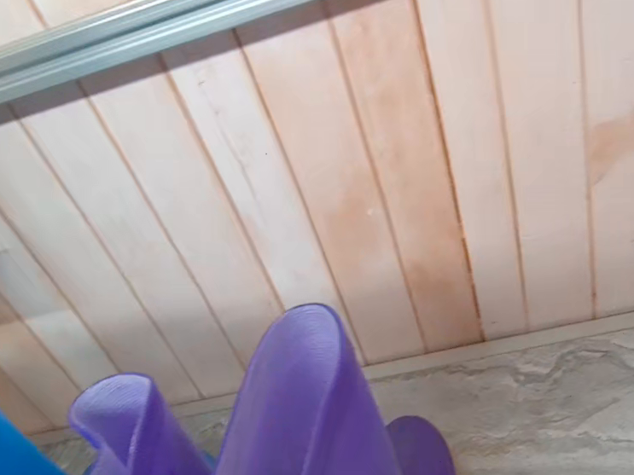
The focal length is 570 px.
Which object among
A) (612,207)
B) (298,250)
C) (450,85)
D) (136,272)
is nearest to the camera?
(450,85)

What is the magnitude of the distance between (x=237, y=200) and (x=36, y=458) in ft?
0.87

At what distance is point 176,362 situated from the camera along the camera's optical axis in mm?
676

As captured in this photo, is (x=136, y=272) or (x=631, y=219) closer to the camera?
(x=631, y=219)

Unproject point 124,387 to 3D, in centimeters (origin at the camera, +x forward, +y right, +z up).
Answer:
(30.5, -9.8, -7.4)

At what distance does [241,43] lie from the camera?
481 millimetres

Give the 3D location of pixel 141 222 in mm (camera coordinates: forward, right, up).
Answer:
(585, -166, 10)

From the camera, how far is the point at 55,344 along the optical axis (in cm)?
68.7

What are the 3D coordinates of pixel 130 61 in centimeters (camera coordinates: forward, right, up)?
(50.6, -14.7, 12.9)

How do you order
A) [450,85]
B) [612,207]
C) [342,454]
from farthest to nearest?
[612,207] → [450,85] → [342,454]

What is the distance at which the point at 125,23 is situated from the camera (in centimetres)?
45.8

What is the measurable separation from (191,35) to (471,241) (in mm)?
289

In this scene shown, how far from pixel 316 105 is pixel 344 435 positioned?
1.016 feet

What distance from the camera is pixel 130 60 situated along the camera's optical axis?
1.530 feet

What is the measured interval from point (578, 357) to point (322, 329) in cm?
36.0

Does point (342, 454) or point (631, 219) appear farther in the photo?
point (631, 219)

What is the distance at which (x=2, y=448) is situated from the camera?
1.134ft

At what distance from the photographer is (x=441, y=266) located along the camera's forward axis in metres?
0.56

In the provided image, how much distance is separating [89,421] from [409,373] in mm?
371

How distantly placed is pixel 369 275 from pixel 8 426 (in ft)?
1.08

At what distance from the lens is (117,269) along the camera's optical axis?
0.62 meters

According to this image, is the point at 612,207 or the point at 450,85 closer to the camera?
the point at 450,85

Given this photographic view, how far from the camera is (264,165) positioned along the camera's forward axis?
0.53 meters
